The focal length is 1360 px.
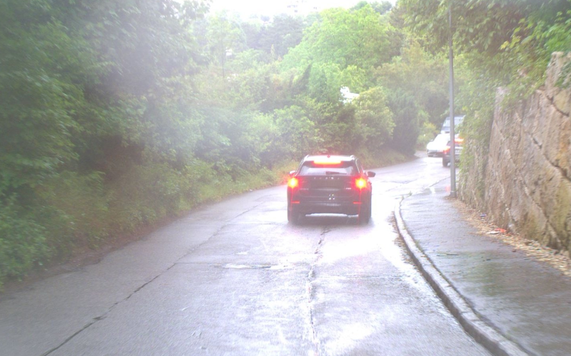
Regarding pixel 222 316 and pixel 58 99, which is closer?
pixel 222 316

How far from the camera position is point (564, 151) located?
18.1 m

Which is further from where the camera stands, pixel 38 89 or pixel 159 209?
pixel 159 209

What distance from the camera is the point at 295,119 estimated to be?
56884mm

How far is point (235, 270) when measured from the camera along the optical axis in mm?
17953

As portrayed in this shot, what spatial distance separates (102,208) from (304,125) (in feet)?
113

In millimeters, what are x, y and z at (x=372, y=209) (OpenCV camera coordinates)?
(1799, 646, 28072)

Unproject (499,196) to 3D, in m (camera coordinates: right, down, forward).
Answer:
(4.24, 0.36, 27.06)

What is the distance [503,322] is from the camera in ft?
38.1

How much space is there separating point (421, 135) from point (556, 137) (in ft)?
194

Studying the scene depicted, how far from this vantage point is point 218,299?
14.1 m

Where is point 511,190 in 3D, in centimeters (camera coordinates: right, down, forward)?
(406, 23, 2455)

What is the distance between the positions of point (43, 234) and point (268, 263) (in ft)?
11.0

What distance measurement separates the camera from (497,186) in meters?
27.9

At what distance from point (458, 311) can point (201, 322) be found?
8.52 feet

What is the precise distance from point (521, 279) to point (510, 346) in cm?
445

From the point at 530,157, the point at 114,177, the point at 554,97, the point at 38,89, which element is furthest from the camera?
the point at 114,177

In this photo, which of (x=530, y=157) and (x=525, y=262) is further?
(x=530, y=157)

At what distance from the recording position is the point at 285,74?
2511 inches

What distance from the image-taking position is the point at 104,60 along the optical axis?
75.6 feet

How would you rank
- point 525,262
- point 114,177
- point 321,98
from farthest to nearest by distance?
point 321,98 > point 114,177 > point 525,262

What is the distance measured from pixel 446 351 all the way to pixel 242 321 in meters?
2.35

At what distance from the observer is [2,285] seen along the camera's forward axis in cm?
1442
